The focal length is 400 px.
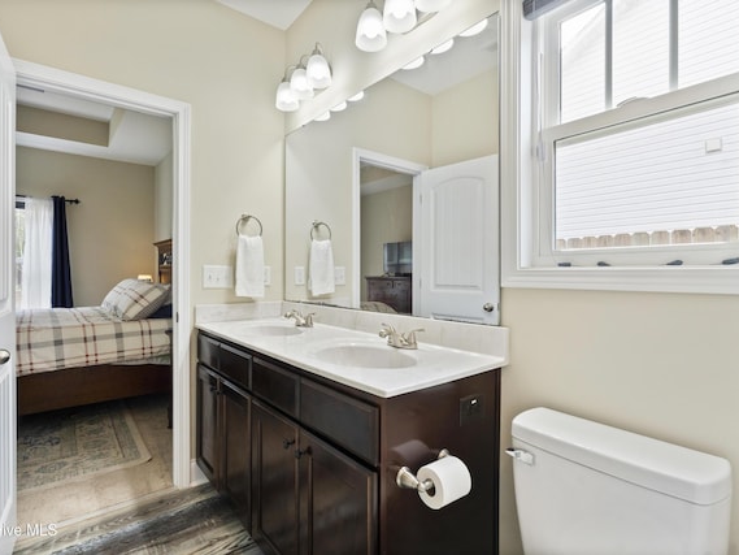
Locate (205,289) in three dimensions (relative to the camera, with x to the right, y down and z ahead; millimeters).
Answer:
(-881, 63, 2103)

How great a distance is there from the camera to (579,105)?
1.22 meters

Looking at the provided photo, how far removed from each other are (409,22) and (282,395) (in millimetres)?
1477

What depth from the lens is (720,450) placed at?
0.91 m

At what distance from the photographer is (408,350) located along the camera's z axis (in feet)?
4.74

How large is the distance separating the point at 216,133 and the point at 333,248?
89cm

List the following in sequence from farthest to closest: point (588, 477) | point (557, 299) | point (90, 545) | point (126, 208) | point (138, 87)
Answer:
1. point (126, 208)
2. point (138, 87)
3. point (90, 545)
4. point (557, 299)
5. point (588, 477)

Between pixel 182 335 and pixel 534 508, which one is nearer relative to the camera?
pixel 534 508

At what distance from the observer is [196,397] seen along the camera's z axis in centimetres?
207

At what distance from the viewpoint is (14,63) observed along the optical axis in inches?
62.7

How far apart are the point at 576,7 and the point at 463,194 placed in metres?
0.63

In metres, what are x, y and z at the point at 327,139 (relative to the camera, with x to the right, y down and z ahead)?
(-0.23, -0.75, 2.15)

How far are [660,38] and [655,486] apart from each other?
3.55 feet

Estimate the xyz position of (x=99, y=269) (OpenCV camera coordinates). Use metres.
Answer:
(-3.58, -0.10, 5.13)

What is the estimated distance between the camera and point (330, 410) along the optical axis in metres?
1.12

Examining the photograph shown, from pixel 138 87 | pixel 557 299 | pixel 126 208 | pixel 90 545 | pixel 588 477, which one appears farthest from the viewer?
pixel 126 208

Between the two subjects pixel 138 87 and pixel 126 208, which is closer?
pixel 138 87

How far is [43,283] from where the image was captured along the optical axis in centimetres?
475

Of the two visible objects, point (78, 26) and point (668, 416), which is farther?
point (78, 26)

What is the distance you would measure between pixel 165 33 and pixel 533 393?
7.66ft

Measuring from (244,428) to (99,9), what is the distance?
1.99m

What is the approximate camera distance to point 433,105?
1560 mm

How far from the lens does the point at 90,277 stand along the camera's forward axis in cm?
507
